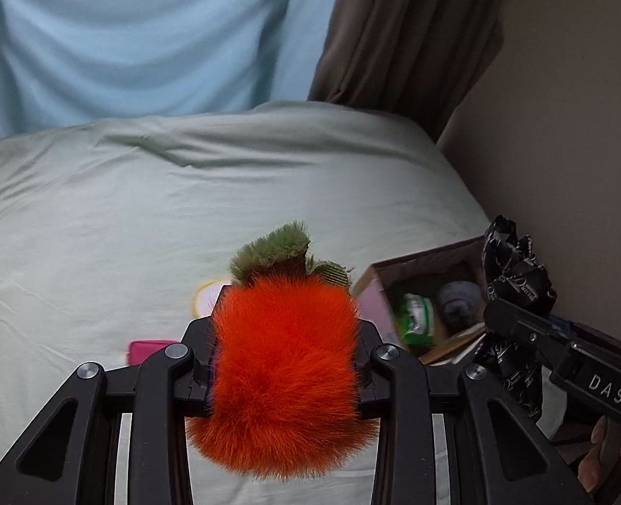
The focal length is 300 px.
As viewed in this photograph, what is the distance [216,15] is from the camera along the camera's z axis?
0.64m

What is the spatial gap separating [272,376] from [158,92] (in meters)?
1.00

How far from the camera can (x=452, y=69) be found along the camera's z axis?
81.9 cm

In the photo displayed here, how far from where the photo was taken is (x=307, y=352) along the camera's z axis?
0.08m

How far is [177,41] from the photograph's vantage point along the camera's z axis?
66.3 cm

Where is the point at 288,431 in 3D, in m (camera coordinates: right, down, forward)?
(-0.005, 0.045, 0.066)

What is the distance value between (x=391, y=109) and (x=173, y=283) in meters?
0.88

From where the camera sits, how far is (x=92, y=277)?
40.4cm

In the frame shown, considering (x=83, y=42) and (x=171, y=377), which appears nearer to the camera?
(x=171, y=377)

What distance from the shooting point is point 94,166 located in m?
0.51

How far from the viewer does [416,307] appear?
0.49m

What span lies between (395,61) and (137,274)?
2.973 ft

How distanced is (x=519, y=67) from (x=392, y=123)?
488 mm

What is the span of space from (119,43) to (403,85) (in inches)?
35.61

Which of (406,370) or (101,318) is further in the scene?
(101,318)

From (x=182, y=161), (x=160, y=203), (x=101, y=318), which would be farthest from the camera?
(x=182, y=161)

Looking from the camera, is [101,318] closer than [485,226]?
Yes

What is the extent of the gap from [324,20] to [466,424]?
1.05 meters

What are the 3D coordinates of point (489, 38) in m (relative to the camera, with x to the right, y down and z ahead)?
(0.613, -0.672, 0.673)

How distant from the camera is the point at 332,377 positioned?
0.07 metres

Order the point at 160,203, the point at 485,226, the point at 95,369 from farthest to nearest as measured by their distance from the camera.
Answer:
the point at 485,226 > the point at 160,203 > the point at 95,369

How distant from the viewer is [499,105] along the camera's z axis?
0.76 meters

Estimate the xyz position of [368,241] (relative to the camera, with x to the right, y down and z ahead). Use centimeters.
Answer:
(11.5, -2.1, 59.6)
